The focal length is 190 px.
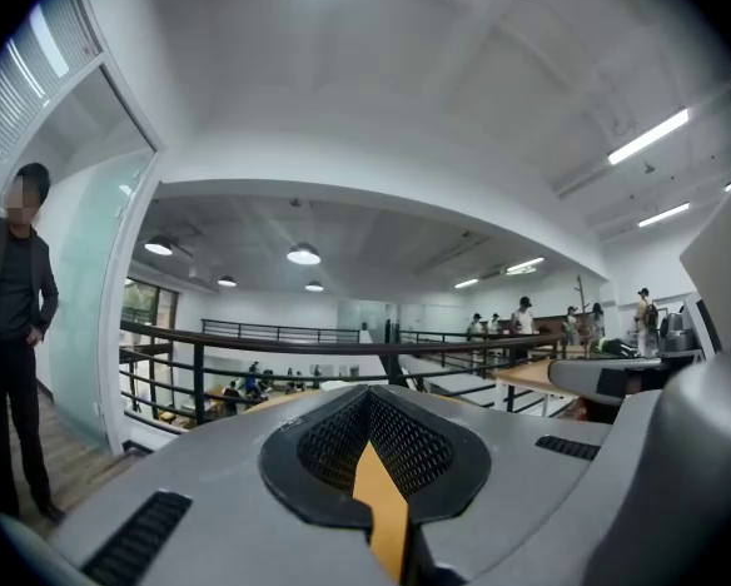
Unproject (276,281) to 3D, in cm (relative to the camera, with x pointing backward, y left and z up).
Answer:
(-586.4, 291.5, 39.0)

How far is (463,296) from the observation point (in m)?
6.82

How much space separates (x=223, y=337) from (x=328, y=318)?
5149mm

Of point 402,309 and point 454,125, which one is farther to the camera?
point 402,309

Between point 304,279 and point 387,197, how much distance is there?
5096mm

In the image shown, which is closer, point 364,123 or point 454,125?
point 364,123

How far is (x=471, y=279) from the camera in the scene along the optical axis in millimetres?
6206

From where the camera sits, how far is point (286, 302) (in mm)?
5919

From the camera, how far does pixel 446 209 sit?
4.974 ft

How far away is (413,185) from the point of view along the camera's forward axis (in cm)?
148.2

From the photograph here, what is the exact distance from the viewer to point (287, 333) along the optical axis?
578.2 centimetres

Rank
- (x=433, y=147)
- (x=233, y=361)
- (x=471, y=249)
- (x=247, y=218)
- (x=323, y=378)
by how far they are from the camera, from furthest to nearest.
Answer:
(x=233, y=361), (x=471, y=249), (x=247, y=218), (x=433, y=147), (x=323, y=378)

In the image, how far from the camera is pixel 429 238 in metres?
4.66

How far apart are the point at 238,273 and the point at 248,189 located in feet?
17.58

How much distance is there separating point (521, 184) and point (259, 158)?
3166mm

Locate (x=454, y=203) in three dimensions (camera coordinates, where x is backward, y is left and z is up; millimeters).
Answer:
(-1550, -813, 816)

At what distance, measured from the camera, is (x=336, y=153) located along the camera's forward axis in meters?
1.40

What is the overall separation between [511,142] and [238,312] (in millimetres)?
7700

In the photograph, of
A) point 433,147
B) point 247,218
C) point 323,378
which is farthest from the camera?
point 247,218

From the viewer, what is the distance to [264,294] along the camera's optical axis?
5.78 meters

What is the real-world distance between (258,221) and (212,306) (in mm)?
3690

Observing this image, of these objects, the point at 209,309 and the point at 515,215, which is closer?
the point at 515,215

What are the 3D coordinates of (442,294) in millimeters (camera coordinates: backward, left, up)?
(-6731, -2832, -68)
